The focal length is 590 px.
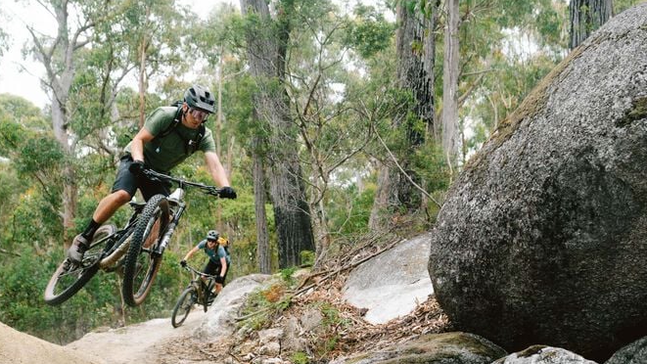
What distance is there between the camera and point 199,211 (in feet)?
83.0

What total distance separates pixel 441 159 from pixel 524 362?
7893 mm

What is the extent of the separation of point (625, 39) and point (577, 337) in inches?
80.9

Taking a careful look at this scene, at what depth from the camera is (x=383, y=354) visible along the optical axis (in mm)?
4762

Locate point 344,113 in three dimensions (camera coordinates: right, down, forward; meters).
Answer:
(0.42, -1.42, 12.27)

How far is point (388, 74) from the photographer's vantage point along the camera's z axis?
1205 cm

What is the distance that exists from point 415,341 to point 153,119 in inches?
148

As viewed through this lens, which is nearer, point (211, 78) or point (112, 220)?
point (112, 220)

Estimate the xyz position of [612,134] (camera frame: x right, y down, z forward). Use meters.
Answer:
(1.77, -0.29, 3.72)

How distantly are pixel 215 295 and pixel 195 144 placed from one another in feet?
20.1

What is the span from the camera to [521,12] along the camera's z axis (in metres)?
23.8

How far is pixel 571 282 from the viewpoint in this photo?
391 cm

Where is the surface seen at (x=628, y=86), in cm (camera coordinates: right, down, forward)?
(192, -60, 382)

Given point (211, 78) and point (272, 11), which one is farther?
point (211, 78)

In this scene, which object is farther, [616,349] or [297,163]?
[297,163]

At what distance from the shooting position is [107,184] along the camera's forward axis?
24.5 metres

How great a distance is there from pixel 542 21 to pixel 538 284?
24186 mm

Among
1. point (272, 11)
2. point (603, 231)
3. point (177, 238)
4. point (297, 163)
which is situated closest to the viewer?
point (603, 231)

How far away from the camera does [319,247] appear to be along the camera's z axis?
37.4ft

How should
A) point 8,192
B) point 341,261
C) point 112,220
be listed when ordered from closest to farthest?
1. point 341,261
2. point 112,220
3. point 8,192

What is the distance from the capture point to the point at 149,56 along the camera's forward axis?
82.3ft

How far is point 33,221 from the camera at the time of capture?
865 inches

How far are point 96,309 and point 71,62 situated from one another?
429 inches
